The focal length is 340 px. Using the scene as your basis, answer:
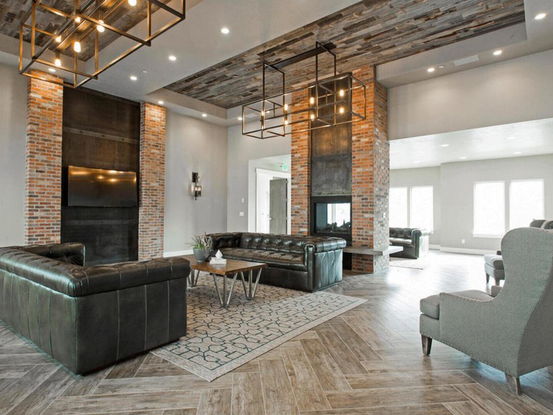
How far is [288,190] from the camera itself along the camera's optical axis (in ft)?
35.3

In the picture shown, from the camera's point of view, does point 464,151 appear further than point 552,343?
Yes

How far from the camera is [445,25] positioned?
4764 mm

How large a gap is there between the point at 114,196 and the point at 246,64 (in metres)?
3.74

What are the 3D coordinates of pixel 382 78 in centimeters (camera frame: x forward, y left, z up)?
(609, -190, 231)

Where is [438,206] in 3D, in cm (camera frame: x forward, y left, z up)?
(1070, -511, 3)

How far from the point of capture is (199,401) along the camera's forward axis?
2010 millimetres

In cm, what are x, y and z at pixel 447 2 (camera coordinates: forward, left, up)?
(420, -213, 255)

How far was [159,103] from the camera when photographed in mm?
7567

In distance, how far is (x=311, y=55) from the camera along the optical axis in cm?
559

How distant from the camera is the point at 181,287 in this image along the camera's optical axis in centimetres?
283

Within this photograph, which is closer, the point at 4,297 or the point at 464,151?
the point at 4,297

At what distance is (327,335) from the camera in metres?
3.12

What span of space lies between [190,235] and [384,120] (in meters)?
5.23

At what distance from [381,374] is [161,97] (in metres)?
6.95

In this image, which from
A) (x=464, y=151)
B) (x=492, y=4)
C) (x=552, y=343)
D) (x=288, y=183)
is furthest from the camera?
(x=288, y=183)

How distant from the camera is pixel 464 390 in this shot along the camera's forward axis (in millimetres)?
2135

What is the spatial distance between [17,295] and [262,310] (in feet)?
7.47

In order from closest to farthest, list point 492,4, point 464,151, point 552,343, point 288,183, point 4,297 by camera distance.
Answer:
point 552,343 < point 4,297 < point 492,4 < point 464,151 < point 288,183

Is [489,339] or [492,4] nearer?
[489,339]

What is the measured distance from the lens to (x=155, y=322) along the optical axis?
8.76ft

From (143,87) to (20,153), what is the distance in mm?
2423

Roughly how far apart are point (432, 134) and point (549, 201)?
4.79m
